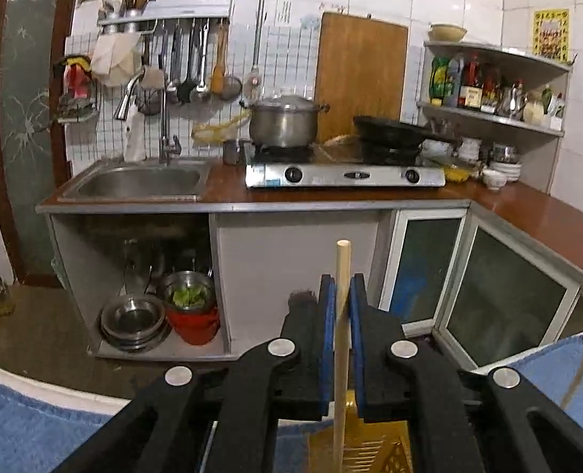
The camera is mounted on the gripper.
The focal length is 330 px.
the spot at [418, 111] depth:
1484 millimeters
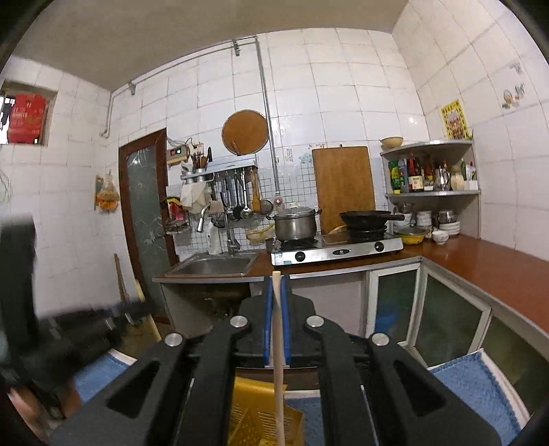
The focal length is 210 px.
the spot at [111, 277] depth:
1666 millimeters
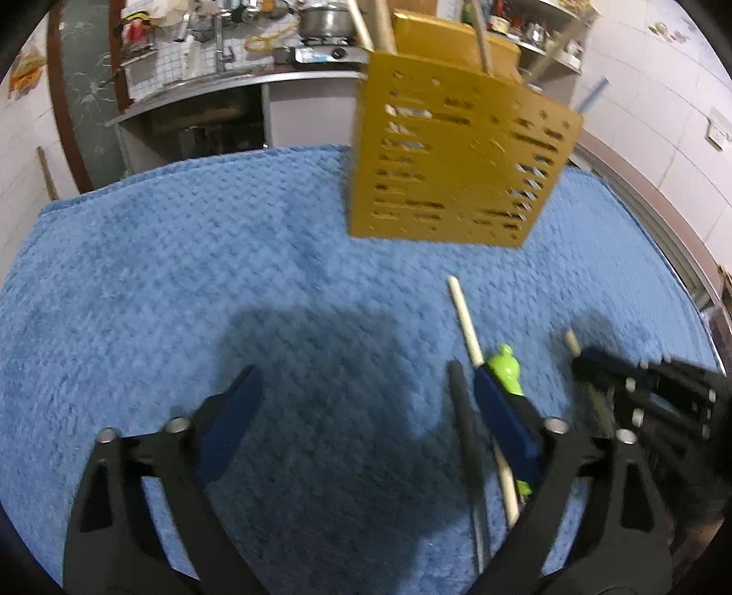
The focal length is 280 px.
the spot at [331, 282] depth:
172 millimeters
